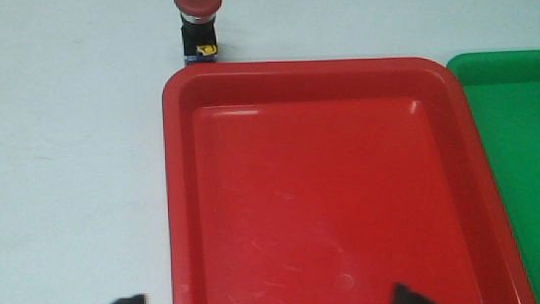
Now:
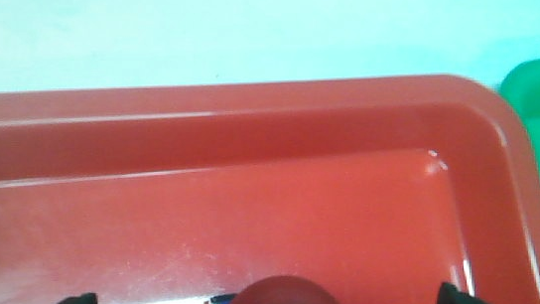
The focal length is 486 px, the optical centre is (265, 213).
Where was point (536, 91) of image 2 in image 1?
[465, 64]
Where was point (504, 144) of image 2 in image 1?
[445, 84]
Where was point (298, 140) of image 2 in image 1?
[343, 86]
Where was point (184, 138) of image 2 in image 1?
[290, 83]
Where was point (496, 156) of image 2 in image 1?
[442, 90]
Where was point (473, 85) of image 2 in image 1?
[428, 59]
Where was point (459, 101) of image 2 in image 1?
[421, 65]
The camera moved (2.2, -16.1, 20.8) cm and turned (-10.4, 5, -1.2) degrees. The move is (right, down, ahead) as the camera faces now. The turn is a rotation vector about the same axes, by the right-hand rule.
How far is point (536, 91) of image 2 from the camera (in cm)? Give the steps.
In image 1: (465, 64)
Lens distortion: small
Corrected for the turn = (465, 64) rotated by (10.4, -5, 1.2) degrees = (434, -28)
Disparity in y = -28 - 91 = -119 px
Pixels from centre = -28 - 213 = -241 px
Depth = (focal length * move down - pixels from centre * move ahead) / disparity = (486 * (-16.1) - (-241) * 20.8) / (-119) = (-7824.6 - (-5012.8)) / (-119) = -2811.8 / (-119) = 23.6 cm
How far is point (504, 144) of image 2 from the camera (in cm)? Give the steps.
In image 1: (445, 84)
Lens distortion: small
Corrected for the turn = (445, 84) rotated by (10.4, -5, 1.2) degrees = (412, -7)
Disparity in y = -7 - 144 = -151 px
Pixels from centre = -7 - 213 = -220 px
Depth = (focal length * move down - pixels from centre * move ahead) / disparity = (486 * (-16.1) - (-220) * 20.8) / (-151) = (-7824.6 - (-4576)) / (-151) = -3248.6 / (-151) = 21.5 cm
